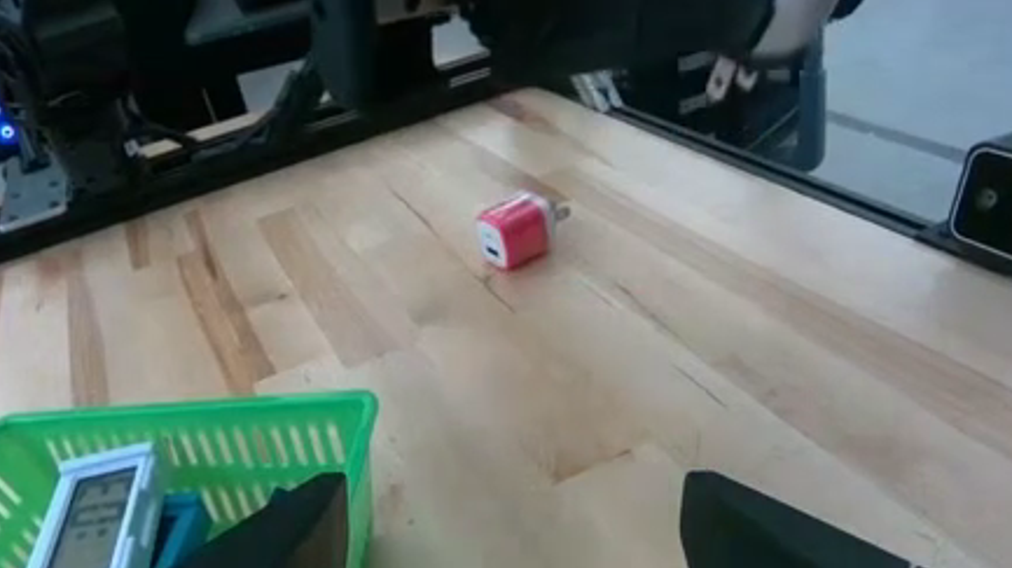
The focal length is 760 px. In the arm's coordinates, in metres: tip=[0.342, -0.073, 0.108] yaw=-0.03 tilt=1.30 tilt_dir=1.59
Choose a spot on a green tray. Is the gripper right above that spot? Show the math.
Green tray: pixel (248, 445)
Going straight down, the gripper lands: below the picture
Offset right in the picture: about -0.097 m
Offset up in the picture: about 0.119 m
Picture right, in the arm's axes = (cos(yaw), sin(yaw)) = (cos(-0.03), sin(-0.03)) = (1.000, -0.030)
Picture up, in the arm's axes = (-sin(yaw), cos(yaw)) = (0.030, 1.000)
Move = offset right * picture right + offset up * picture up = -0.097 * (1.000, -0.030) + 0.119 * (0.030, 1.000) = (-0.093, 0.122) m
Goal = tip + move = (0.342, -0.073) + (-0.093, 0.122) = (0.249, 0.049) m
Distance to move = sqrt((-0.093)^2 + 0.122^2) = 0.153 m
Lined up (within 0.02 m)? 0.153 >= 0.02, so no
